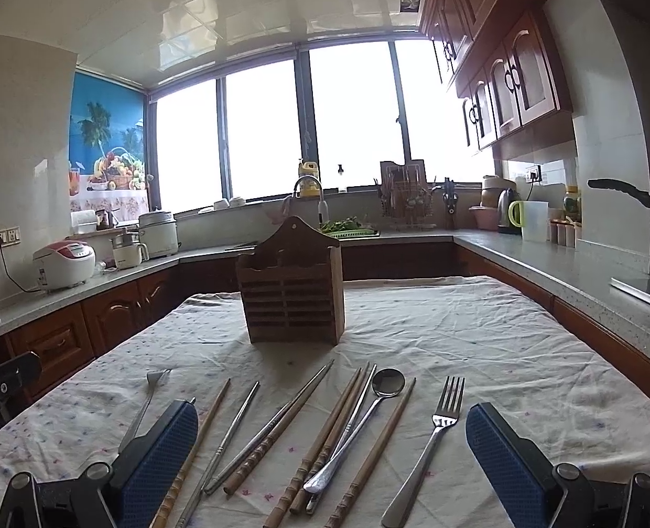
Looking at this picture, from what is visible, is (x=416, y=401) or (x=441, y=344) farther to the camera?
(x=441, y=344)

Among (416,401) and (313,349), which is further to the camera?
(313,349)

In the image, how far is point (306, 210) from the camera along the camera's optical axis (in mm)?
2044

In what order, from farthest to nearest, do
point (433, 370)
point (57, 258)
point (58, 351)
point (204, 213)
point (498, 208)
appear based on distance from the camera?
point (204, 213), point (498, 208), point (57, 258), point (58, 351), point (433, 370)

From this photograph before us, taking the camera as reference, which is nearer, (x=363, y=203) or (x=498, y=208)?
(x=498, y=208)

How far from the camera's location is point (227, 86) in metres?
2.24

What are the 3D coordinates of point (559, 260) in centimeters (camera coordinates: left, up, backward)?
(-59.1, 3.0, -66.5)

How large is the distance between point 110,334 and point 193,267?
0.63 m

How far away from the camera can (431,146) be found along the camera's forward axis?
2059 mm

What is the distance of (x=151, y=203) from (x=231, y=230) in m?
0.87

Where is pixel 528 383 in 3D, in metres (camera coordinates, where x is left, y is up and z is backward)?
(-0.219, -0.120, -0.278)

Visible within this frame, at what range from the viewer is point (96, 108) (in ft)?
5.52

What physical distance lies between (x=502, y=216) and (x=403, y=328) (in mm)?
1276

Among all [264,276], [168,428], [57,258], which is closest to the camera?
[168,428]

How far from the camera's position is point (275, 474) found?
0.675 ft

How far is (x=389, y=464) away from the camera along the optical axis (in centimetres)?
20.5

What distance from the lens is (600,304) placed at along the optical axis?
1.109 ft

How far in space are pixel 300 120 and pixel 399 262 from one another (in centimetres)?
136.2

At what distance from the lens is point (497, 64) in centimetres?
111.1

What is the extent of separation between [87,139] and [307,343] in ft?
7.30

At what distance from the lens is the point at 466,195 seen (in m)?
1.78

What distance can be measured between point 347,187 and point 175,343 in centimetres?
180.0

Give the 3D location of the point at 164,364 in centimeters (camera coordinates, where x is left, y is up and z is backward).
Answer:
(24.1, -14.2, -42.1)
